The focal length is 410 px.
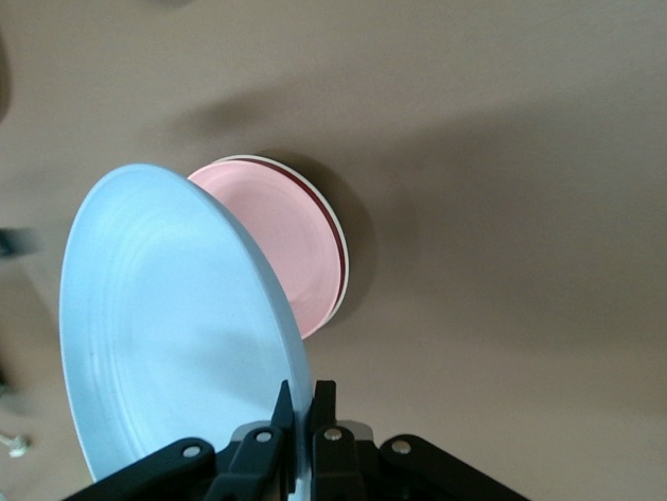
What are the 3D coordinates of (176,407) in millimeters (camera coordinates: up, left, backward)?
(-86, 86, -223)

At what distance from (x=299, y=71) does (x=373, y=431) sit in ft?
1.273

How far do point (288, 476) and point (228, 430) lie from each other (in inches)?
3.43

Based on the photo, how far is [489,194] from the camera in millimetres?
332

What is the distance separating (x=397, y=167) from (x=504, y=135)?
88 mm

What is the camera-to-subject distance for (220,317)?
0.647 feet

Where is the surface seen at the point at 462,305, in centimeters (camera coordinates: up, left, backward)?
(-5.0, -11.9, -37.7)

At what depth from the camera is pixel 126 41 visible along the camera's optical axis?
41.1 cm

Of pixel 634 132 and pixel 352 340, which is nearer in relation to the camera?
pixel 634 132

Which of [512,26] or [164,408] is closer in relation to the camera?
[164,408]

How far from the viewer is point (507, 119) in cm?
30.8

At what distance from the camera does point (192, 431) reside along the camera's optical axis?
8.54 inches

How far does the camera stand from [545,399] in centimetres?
37.8

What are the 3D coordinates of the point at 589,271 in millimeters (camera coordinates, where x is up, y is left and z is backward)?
(-16, -204, -324)

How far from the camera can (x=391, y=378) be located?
0.439 m

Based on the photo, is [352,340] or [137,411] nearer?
[137,411]

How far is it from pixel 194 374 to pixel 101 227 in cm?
9.2

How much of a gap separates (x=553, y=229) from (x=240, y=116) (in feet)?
0.970

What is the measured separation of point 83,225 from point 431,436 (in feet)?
1.289

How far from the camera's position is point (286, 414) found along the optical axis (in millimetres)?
132

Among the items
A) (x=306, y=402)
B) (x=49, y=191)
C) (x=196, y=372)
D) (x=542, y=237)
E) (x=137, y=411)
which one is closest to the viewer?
(x=306, y=402)

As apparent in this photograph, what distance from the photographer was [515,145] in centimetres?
31.2

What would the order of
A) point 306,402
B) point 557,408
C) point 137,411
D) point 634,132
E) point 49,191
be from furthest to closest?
1. point 49,191
2. point 557,408
3. point 634,132
4. point 137,411
5. point 306,402
